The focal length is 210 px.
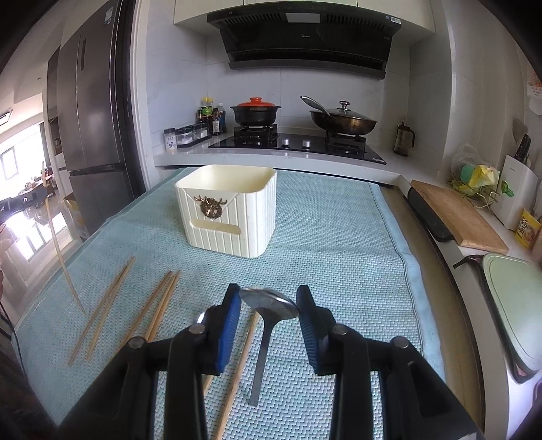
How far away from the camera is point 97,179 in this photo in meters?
0.91

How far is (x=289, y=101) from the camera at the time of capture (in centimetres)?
105.2

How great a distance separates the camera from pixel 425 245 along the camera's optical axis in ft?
1.29

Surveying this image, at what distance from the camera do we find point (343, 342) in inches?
2.54

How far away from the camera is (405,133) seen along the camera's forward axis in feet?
2.80

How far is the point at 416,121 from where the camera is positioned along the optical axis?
2.545 ft

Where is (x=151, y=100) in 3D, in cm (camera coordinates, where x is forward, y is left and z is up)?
(67.5, 51.9, 59.8)

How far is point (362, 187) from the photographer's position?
2.045 feet

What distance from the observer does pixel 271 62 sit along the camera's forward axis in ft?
2.81

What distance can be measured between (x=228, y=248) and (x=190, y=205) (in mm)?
100

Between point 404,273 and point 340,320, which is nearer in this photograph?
point 340,320

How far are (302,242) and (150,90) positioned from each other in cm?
91.0

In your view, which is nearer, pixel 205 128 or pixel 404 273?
pixel 404 273

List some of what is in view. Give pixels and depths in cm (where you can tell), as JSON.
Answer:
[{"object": "tray", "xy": [515, 298]}, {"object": "cutting board", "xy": [454, 217]}, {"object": "metal spoon", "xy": [269, 303], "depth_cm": 10.7}, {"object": "red-lidded pot", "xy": [256, 110], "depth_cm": 82.9}, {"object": "utensil box", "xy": [227, 210], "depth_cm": 31.5}, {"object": "stove", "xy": [298, 142]}]

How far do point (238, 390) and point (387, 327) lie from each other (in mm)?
217

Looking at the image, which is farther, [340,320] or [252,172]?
[252,172]

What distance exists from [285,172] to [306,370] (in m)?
0.62

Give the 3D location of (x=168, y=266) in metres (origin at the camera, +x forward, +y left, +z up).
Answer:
(0.344, 0.180, -0.059)
